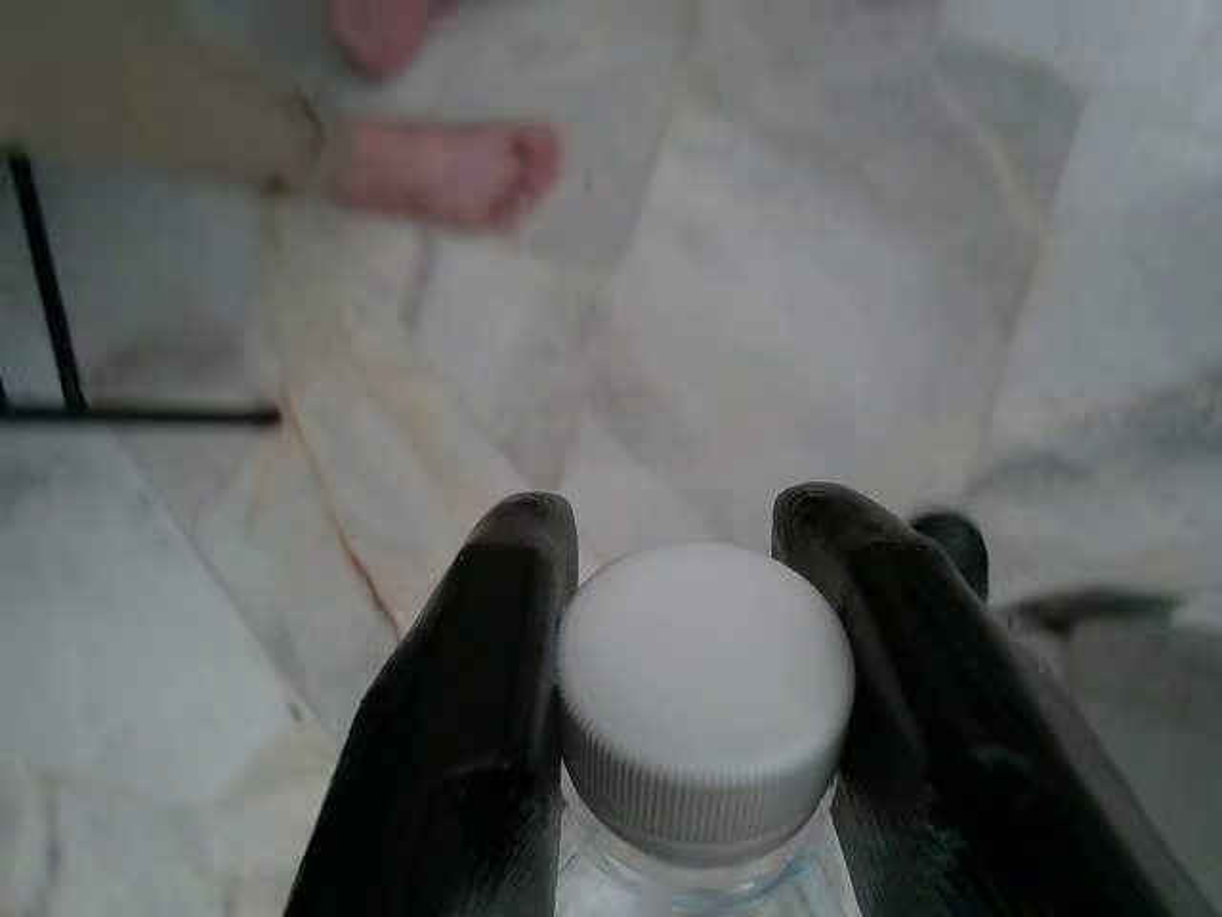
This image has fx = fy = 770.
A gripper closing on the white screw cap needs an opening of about 2.6 centimeters.
